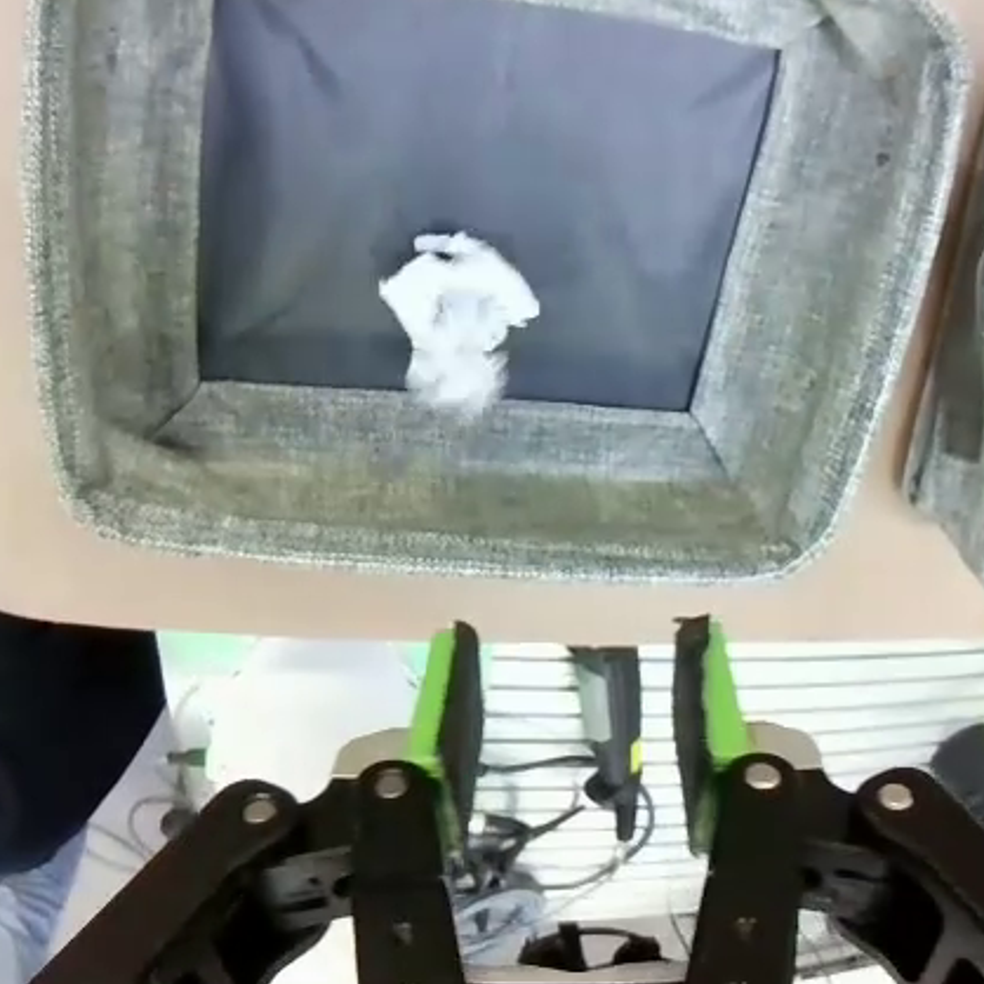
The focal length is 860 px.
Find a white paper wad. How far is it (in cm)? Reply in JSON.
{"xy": [460, 316], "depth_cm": 30.4}
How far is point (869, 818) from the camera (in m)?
0.096
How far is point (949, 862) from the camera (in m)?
0.086
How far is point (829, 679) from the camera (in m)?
0.677
